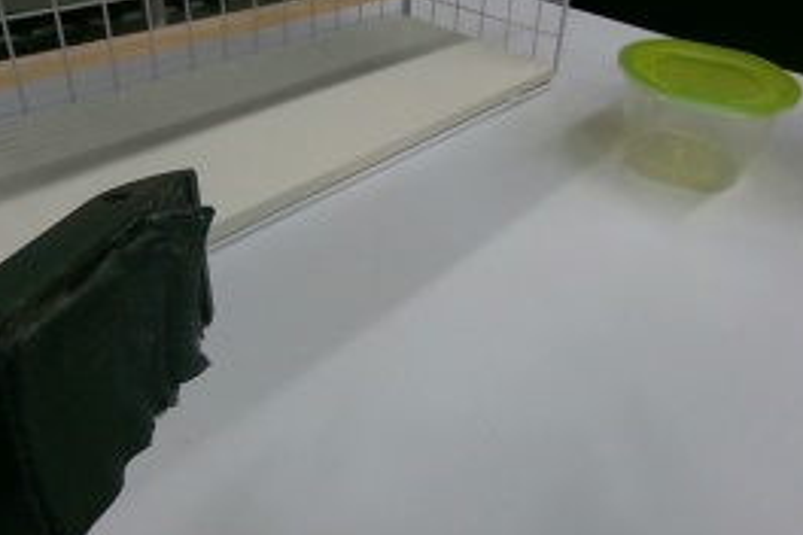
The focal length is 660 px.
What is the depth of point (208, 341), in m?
0.251
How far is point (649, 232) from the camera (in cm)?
34.8
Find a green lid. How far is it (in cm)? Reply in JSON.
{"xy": [722, 77], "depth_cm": 38.9}
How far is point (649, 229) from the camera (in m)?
0.350
